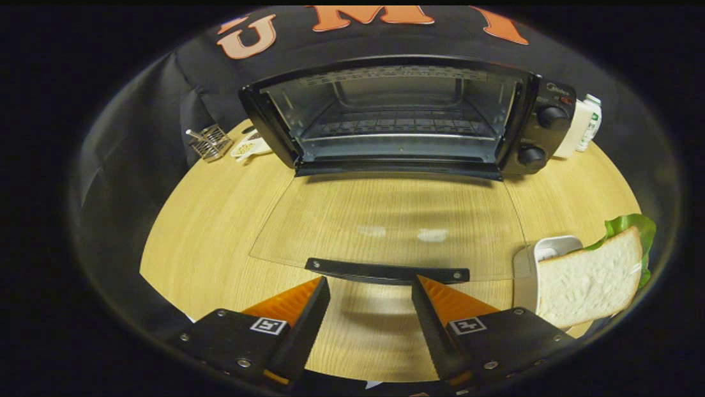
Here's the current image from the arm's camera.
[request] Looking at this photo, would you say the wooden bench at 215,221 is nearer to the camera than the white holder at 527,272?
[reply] No
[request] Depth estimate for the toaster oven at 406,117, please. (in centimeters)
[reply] 33.7 centimetres
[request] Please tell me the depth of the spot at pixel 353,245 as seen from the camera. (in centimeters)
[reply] 24.8 centimetres
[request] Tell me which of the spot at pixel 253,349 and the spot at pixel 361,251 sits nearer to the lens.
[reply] The spot at pixel 253,349
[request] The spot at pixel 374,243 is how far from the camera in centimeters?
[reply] 24.3 centimetres
